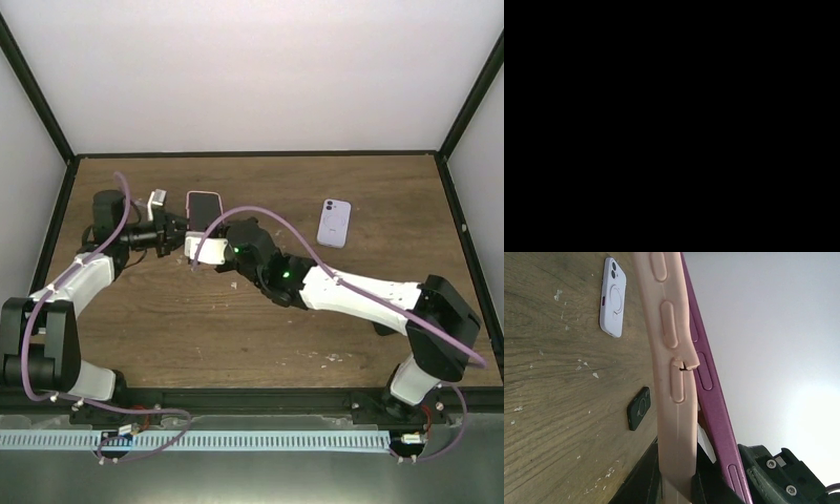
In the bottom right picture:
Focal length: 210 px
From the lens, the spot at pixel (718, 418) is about 8.1 cm away.
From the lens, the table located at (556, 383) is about 29.6 cm away.
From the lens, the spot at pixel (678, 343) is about 6.7 cm away.
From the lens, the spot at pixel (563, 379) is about 30.9 cm away.
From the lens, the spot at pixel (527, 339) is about 24.7 cm away.
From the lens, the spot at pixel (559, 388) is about 30.0 cm away.
